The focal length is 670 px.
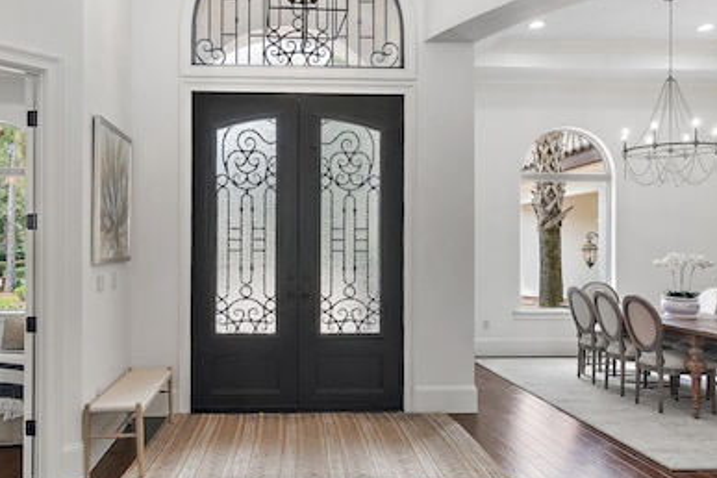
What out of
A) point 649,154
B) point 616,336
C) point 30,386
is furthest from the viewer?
point 649,154

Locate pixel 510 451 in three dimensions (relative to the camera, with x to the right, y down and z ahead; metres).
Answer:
(1.02, 1.43, 4.60)

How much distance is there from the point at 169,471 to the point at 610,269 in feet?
21.6

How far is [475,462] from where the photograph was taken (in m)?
4.29

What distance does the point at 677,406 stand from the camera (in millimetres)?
5894

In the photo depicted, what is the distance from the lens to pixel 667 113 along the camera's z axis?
8.81m

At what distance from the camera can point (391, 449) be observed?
14.7 feet

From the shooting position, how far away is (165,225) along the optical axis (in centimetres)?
527

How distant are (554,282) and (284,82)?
198 inches

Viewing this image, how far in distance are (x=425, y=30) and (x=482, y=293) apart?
3955mm

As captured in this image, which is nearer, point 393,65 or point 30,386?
point 30,386

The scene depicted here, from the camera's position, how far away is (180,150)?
5295 mm

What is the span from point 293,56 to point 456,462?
3.43 metres

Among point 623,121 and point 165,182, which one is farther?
point 623,121

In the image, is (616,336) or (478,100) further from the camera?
(478,100)

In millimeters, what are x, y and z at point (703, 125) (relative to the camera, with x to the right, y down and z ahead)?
(4402, -1460, 8877)

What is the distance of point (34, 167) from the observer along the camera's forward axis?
146 inches

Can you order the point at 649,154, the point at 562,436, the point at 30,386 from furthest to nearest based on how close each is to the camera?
the point at 649,154 → the point at 562,436 → the point at 30,386

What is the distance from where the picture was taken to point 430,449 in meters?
4.52

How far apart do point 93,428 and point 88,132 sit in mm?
1870

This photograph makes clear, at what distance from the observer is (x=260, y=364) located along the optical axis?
542cm

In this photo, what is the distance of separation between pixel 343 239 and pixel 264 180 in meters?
0.81

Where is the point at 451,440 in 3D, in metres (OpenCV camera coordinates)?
(0.64, 1.40, 4.74)
